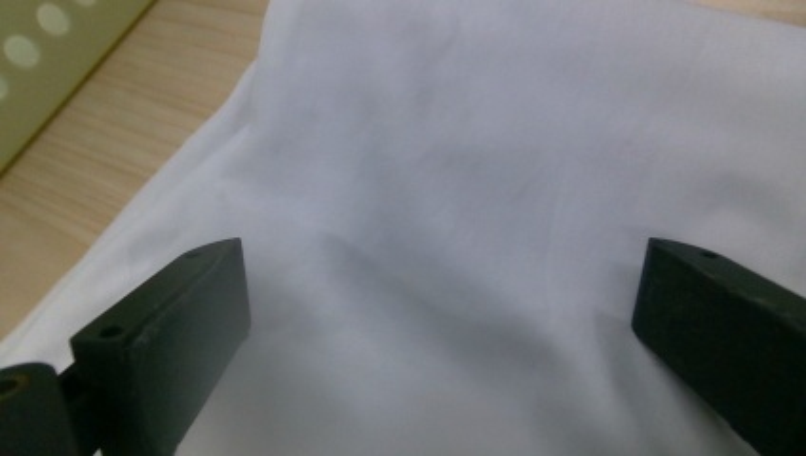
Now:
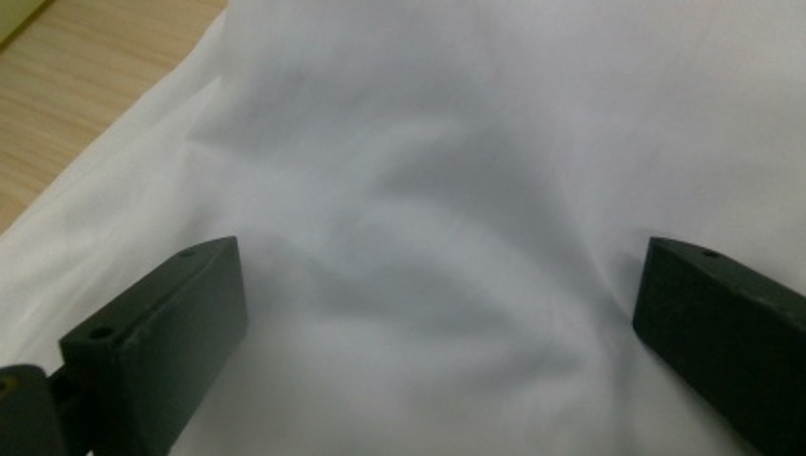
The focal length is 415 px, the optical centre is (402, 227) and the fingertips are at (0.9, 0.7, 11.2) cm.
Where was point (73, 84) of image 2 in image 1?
[122, 135]
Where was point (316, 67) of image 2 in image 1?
[328, 106]
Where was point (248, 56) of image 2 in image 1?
[270, 101]
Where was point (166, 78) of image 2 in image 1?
[203, 127]
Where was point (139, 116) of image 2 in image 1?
[182, 162]
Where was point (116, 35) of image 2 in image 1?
[159, 89]
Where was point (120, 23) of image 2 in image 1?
[162, 78]
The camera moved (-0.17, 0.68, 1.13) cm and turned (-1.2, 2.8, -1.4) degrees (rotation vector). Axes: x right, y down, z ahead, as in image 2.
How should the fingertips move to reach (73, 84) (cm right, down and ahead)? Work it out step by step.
In image 1: (122, 135)
Lens distortion: small
Corrected for the turn = (122, 135) rotated by (1.2, -2.8, 1.4) degrees = (92, 115)
Parallax in y = 115 - 84 = 31 px
Pixels from centre = 115 - 227 = -112 px
Depth = (focal length * move down - pixels from centre * move ahead) / parallax = (415 * 0.68 - (-112) * 1.13) / 31 = (282.2 - (-126.56)) / 31 = 408.76 / 31 = 13.2 cm
Right of the camera = (x - centre x) * depth / focal length = (73 - 402) * 13.2 / 415 = -10.5 cm
Down from the camera = (y - centre y) * depth / focal length = (84 - 227) * 13.2 / 415 = -4.5 cm
From the fingertips = (right, down, depth) - fingertips = (-10.5, -4.5, 13.2) - (0.9, 0.7, 11.2) = (-11.4, -5.2, 2.0) cm
If I closed now, would that point be between the fingertips? no
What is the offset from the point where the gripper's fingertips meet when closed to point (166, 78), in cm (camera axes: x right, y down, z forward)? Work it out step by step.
In image 1: (203, 127)
Lens distortion: small
Corrected for the turn = (203, 127) rotated by (1.2, -2.8, 1.4) degrees = (179, 110)
Parallax in y = 110 - 78 = 32 px
Pixels from centre = 110 - 227 = -117 px
Depth = (focal length * move down - pixels from centre * move ahead) / parallax = (415 * 0.68 - (-117) * 1.13) / 32 = (282.2 - (-132.21)) / 32 = 414.41 / 32 = 13.0 cm
Right of the camera = (x - centre x) * depth / focal length = (166 - 402) * 13.0 / 415 = -7.4 cm
Down from the camera = (y - centre y) * depth / focal length = (78 - 227) * 13.0 / 415 = -4.7 cm
From the fingertips = (right, down, depth) - fingertips = (-7.4, -4.7, 13.0) - (0.9, 0.7, 11.2) = (-8.3, -5.4, 1.8) cm
If I closed now, would that point be between the fingertips? no
